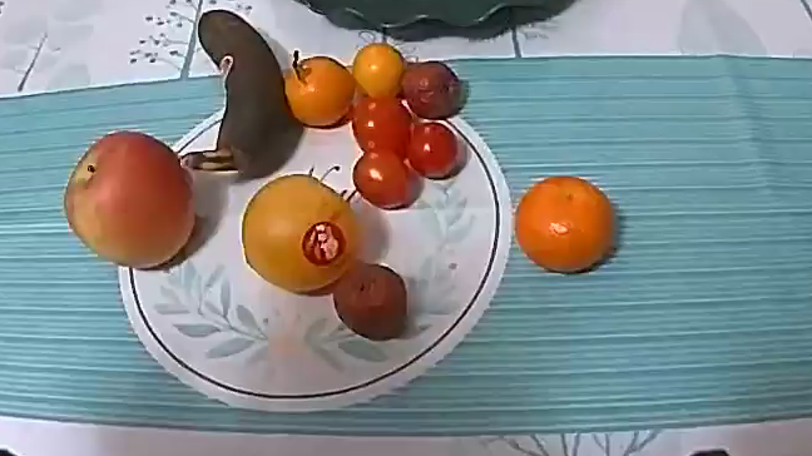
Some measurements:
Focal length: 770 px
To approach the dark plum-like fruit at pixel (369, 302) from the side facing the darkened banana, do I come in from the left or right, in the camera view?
Left.

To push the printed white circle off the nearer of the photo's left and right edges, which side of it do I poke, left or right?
Right.

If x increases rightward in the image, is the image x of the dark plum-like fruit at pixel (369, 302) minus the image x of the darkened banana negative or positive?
Positive.

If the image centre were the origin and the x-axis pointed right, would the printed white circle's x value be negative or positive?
Negative.

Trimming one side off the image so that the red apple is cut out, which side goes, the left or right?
Left.

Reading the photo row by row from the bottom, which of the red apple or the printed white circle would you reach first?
The printed white circle.

